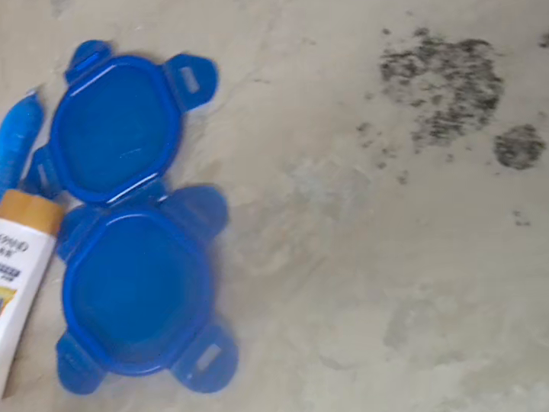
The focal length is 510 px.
The distance separating the surface at (444,98) and the surface at (365,244) is roughly 73 millimetres.
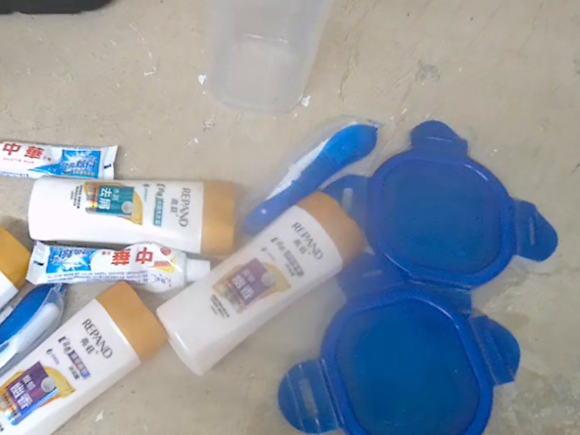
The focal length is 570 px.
The distance separating the surface at (98,174) and the surface at (419,31) is roughly 246 millimetres.
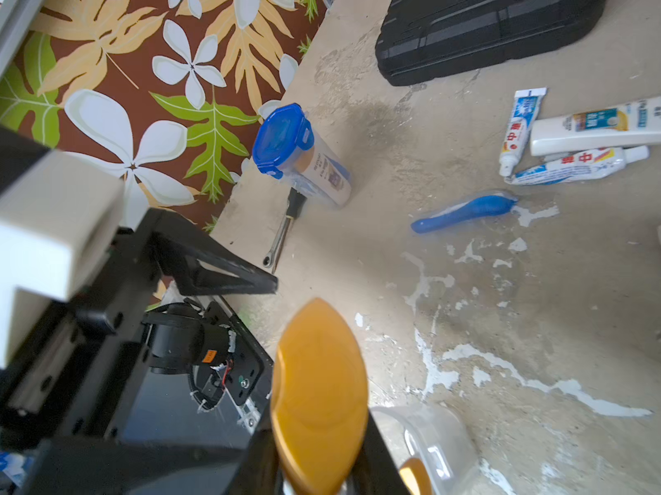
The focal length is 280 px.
The distance separating the surface at (579,160) and the surface at (42,474) is roughly 412 millimetres.
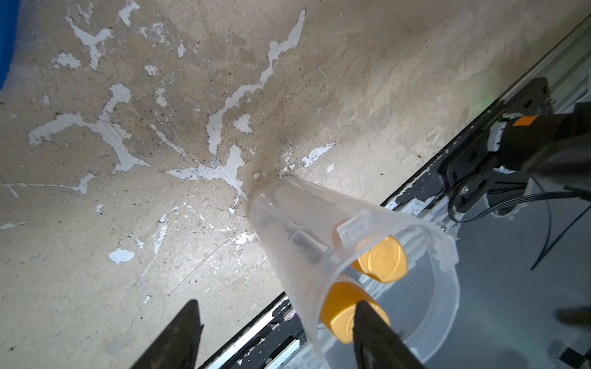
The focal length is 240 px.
The distance separating the surface at (344,167) and the surface at (155,202) is roughly 179 millimetres.
